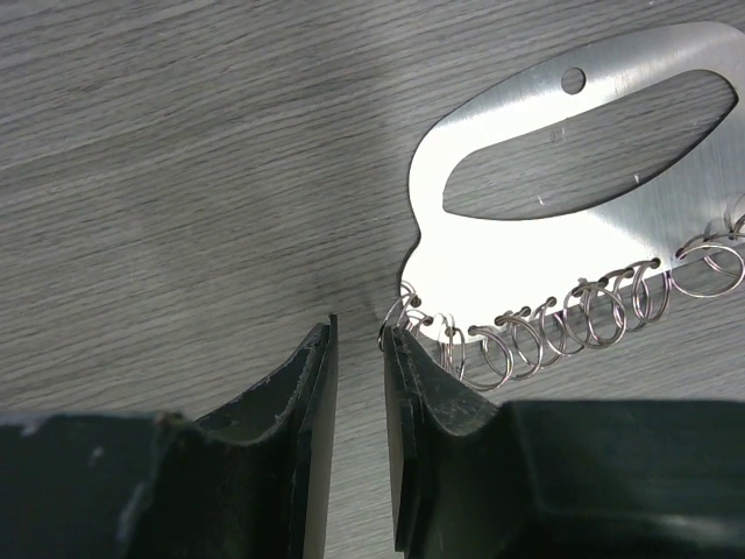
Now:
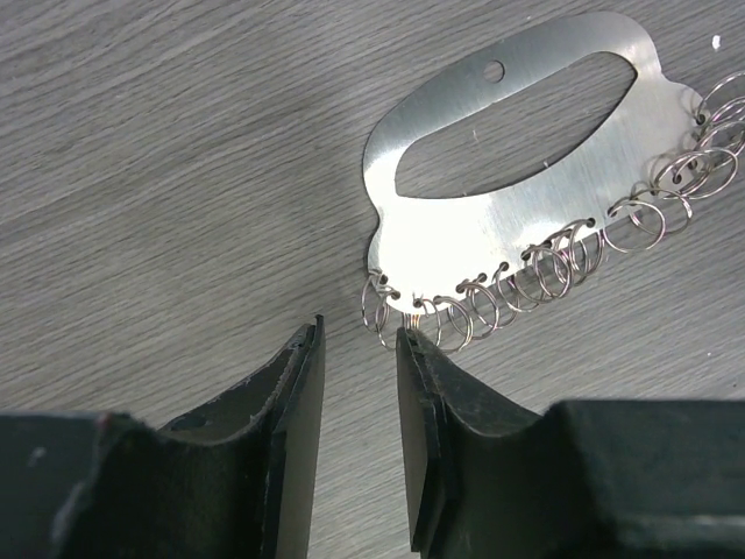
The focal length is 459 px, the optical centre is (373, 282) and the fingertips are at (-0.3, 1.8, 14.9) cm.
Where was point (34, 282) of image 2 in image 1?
[41, 237]
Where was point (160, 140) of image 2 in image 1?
[204, 92]
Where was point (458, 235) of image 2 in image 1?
[506, 261]
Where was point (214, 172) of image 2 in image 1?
[261, 138]
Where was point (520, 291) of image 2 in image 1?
[568, 330]
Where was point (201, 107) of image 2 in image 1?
[256, 60]
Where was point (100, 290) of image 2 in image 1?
[115, 256]
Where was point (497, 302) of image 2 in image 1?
[541, 339]
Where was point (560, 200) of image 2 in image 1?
[626, 234]
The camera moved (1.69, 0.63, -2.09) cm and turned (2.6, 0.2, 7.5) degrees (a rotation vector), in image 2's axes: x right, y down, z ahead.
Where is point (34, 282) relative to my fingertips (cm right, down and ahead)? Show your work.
Match in image 1: (41, 237)
Lens distortion: small
Corrected for the turn = (41, 237) rotated by (-2.6, -0.2, -7.5) degrees = (37, 302)
Disparity in y = 302 - 282 = 20 px
Pixels from centre = 302 - 282 = 20 px
Depth = (focal length * move down - pixels from centre * move ahead) / disparity = (459 * 0.63 - 20 * (-2.09)) / 20 = (289.17 - (-41.8)) / 20 = 330.97 / 20 = 16.5 cm
Right of the camera: about -12.4 cm
Down from the camera: about 0.0 cm
From the fingertips = (right, down, depth) - fingertips = (-12.4, 0.0, 16.5) - (-0.3, 1.8, 14.9) = (-12.1, -1.8, 1.6) cm
Between the fingers? no
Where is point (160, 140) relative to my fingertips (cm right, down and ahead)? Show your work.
Match in image 1: (204, 92)
Lens distortion: small
Corrected for the turn = (204, 92) rotated by (-2.6, -0.2, -7.5) degrees = (183, 139)
Disparity in x = 183 - 160 = 23 px
Pixels from centre = 183 - 373 = -190 px
Depth = (focal length * move right - pixels from centre * move ahead) / disparity = (459 * 1.69 - (-190) * (-2.09)) / 23 = (775.71 - 397.1) / 23 = 378.61 / 23 = 16.5 cm
Right of the camera = (x - centre x) * depth / focal length = (160 - 373) * 16.5 / 459 = -7.7 cm
Down from the camera = (y - centre y) * depth / focal length = (140 - 282) * 16.5 / 459 = -5.1 cm
From the fingertips = (right, down, depth) - fingertips = (-7.7, -5.1, 16.5) - (-0.3, 1.8, 14.9) = (-7.4, -6.9, 1.6) cm
Between the fingers? no
